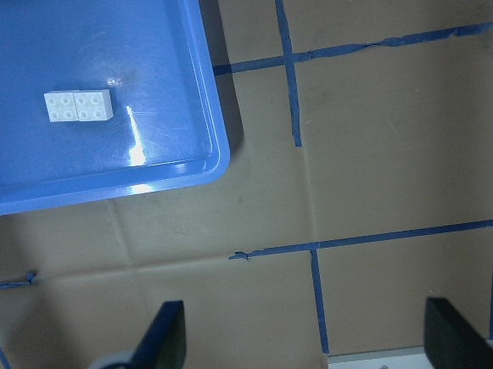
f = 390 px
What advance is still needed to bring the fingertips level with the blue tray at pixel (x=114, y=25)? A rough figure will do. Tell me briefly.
Roughly 11 inches.
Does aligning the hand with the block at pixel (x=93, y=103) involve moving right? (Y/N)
N
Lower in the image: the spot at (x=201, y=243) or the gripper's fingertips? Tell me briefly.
In the image, the gripper's fingertips appear lower than the spot at (x=201, y=243).
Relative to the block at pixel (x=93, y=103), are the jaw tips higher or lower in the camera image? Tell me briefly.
In the camera image, the jaw tips appear lower than the block at pixel (x=93, y=103).
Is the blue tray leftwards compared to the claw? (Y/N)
Y
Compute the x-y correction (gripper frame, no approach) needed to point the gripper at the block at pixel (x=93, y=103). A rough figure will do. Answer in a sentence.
Go 8 inches left and 4 inches up.
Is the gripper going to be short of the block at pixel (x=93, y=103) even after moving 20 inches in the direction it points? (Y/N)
N
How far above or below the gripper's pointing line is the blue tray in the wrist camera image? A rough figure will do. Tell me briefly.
7 inches up in the tool frame.
